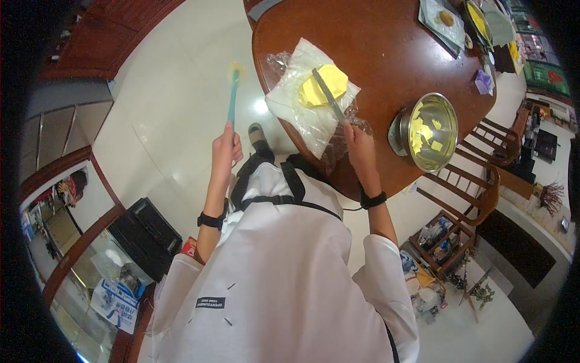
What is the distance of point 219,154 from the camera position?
0.357 metres

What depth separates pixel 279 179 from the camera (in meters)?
0.447

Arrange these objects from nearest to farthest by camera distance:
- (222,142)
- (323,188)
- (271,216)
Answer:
(271,216) < (222,142) < (323,188)

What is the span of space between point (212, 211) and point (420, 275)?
6.277 feet

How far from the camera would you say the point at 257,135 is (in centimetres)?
117.3

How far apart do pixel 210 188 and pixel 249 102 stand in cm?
96.2

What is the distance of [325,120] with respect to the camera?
0.542m

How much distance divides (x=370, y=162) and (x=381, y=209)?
11.7cm

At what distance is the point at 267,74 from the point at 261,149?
741 millimetres

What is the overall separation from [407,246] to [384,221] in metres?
1.716

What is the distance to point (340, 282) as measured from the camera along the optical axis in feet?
0.711

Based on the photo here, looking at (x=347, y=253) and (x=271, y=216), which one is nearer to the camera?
(x=271, y=216)

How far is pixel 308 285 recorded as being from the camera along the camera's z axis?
19.4cm

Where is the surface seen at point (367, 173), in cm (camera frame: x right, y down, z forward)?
(16.2, -1.7, 43.0)

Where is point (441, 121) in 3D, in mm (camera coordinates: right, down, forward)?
(507, -213, 505)

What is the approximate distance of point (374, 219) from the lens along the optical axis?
424 millimetres

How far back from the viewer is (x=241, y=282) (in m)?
0.186

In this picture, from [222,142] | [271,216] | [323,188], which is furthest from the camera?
[323,188]

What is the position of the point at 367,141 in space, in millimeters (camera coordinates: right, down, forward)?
(163, -95, 426)

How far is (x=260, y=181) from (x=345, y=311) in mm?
349

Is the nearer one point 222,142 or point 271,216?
point 271,216

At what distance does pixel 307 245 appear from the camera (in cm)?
26.4
